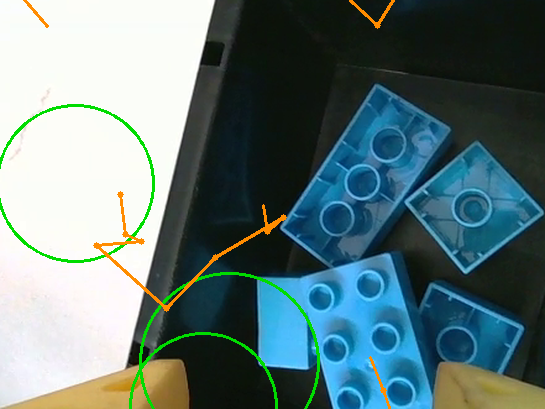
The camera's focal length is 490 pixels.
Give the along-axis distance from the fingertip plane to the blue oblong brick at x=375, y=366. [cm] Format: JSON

{"answer_cm": 4.4}

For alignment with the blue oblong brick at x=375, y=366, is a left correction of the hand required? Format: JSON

{"answer": false}

